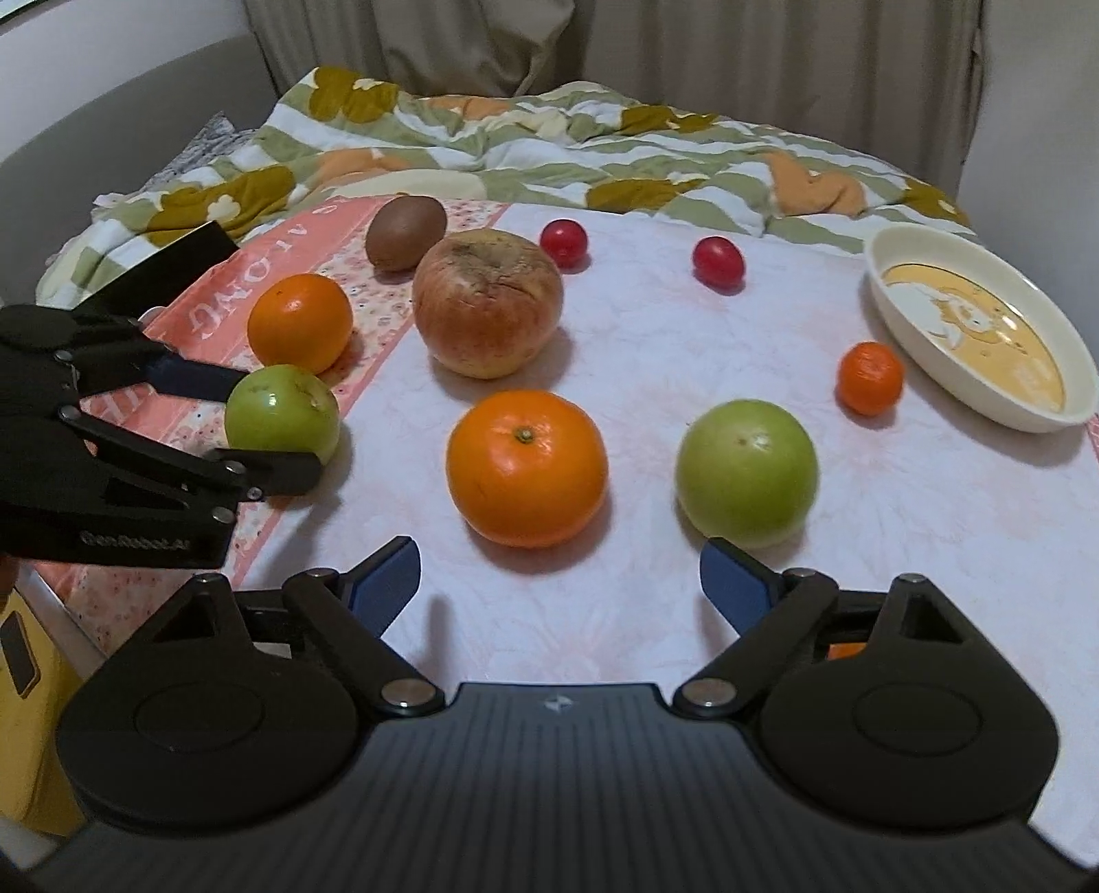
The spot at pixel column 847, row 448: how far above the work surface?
around 0 millimeters
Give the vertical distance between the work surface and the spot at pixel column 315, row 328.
around 31 millimeters
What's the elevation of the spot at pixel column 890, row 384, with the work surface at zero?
around 24 millimeters
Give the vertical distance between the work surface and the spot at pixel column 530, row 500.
around 33 millimeters
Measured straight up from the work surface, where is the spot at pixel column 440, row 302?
around 51 millimeters
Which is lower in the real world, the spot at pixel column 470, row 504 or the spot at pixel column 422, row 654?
the spot at pixel column 422, row 654
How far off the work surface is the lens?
around 175 millimeters
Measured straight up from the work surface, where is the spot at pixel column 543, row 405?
around 44 millimeters
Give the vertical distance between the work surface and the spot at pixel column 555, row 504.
around 31 millimeters
